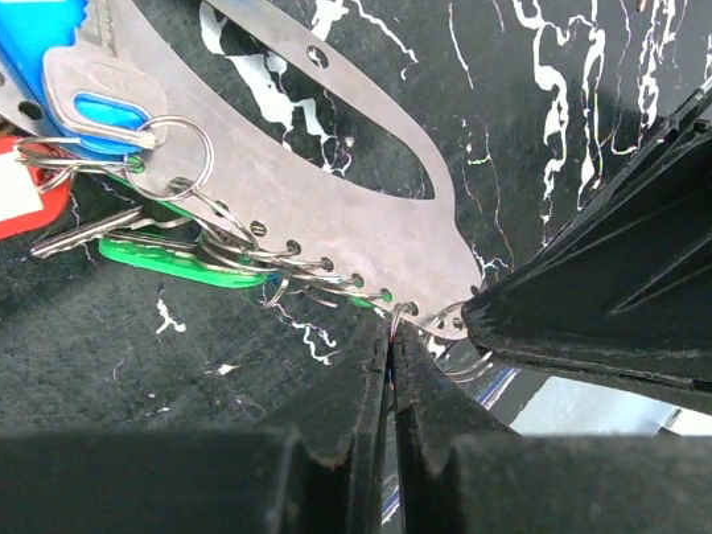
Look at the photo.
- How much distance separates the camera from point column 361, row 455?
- 6.2 centimeters
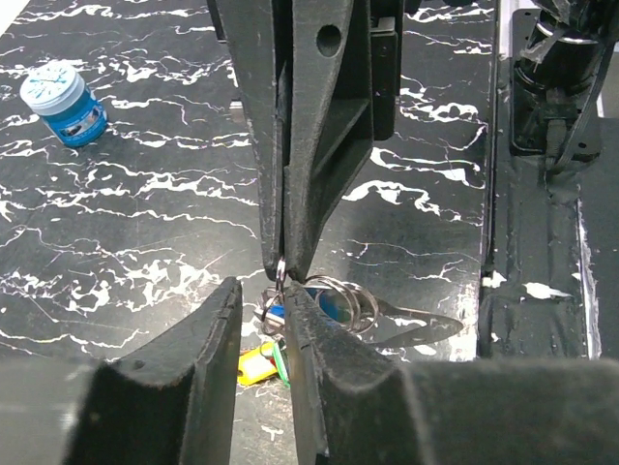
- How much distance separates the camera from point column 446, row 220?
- 37.1 centimeters
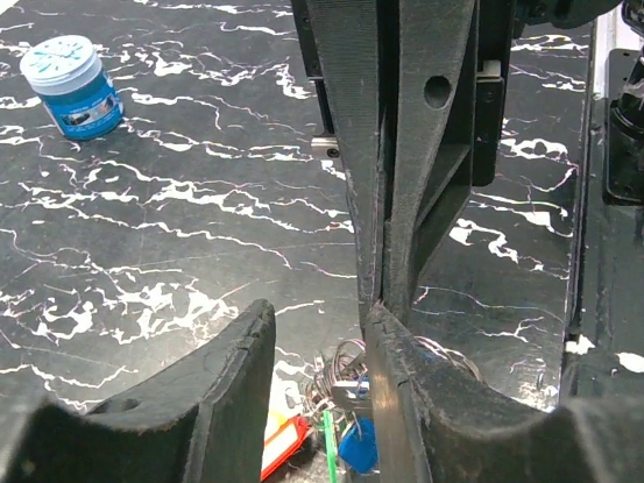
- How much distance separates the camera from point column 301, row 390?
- 31.1 centimeters
